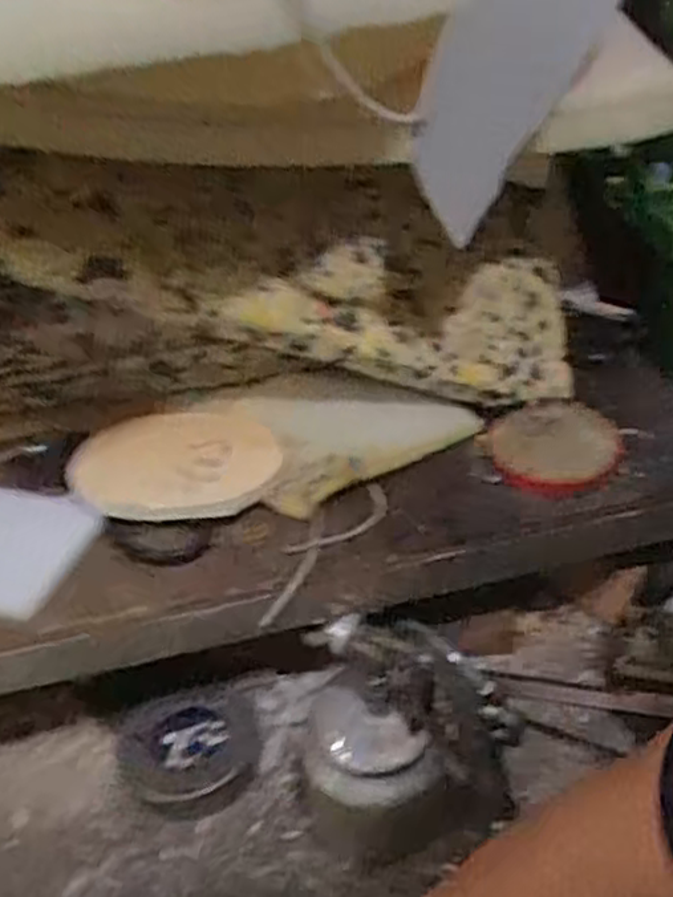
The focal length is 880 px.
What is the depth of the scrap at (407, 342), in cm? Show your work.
Edge pixels: (211, 303), (567, 346)
Actual size: about 29.7 cm
Apparent size = sqrt((567 - 211)^2 + (346 - 303)^2) = 359 px
Depth = focal length * actual size / apparent size = 880 * 29.7 / 359 = 72.8 cm
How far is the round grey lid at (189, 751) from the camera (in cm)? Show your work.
Edge pixels: (116, 751), (261, 751)
Actual size: about 11.2 cm
Apparent size = 261 - 116 = 145 px
Depth = focal length * actual size / apparent size = 880 * 11.2 / 145 = 68.0 cm
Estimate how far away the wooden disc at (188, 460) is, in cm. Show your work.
Edge pixels: (65, 473), (284, 458)
Actual size: about 16.9 cm
Apparent size = sqrt((284 - 65)^2 + (473 - 458)^2) = 220 px
Depth = focal length * actual size / apparent size = 880 * 16.9 / 220 = 67.6 cm
